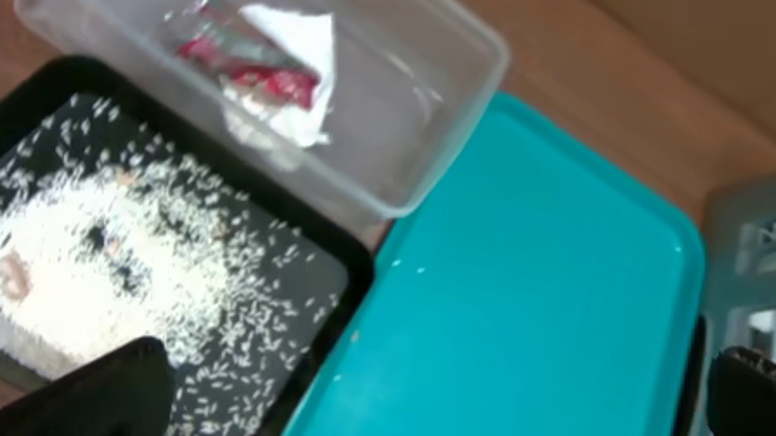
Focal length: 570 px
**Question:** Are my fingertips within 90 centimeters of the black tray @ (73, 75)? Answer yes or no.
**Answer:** yes

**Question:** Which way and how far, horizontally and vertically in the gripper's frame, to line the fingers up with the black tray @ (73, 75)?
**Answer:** left: 26.6 centimeters, then down: 4.2 centimeters

